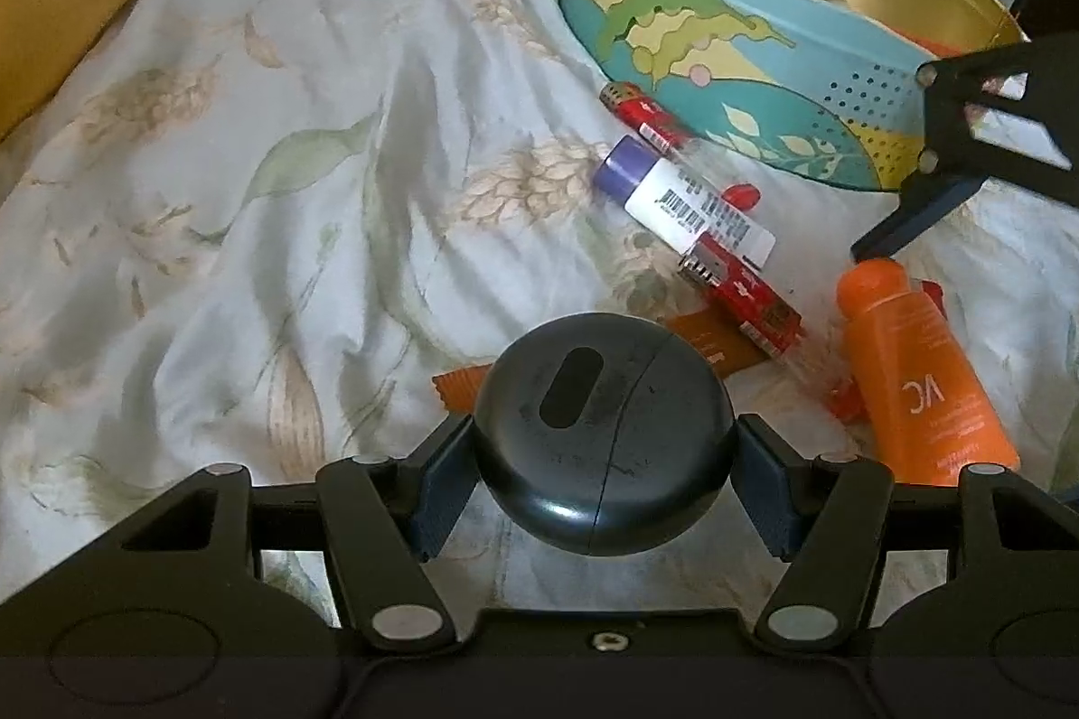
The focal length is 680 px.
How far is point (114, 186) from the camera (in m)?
0.173
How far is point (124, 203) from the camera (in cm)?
17.3
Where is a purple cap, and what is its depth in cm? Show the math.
Pixel: (621, 174)
Opposite edges: (606, 193), (644, 143)
Apparent size = sqrt((644 - 606)^2 + (193 - 143)^2) = 63 px
True size: about 2.3 cm
Depth = focal length * true size / apparent size = 680 * 2.3 / 63 = 24.8 cm
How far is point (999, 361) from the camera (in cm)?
24.5
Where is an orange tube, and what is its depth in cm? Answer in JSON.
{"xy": [932, 415], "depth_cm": 19.7}
